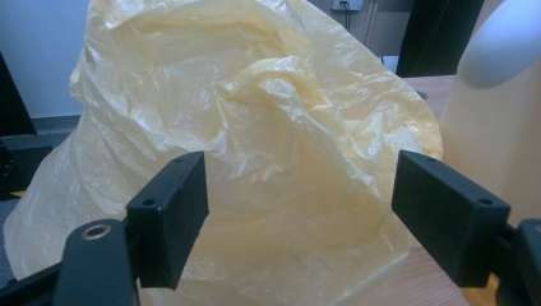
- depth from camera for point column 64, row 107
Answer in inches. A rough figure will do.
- 55 in from the camera.
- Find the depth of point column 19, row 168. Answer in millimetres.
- The depth is 1154 mm.
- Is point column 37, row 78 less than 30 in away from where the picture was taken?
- no
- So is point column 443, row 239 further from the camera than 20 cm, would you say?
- no
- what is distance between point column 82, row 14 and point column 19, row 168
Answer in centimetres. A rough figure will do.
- ~71 cm
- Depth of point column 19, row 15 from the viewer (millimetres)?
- I'd say 1142 mm.
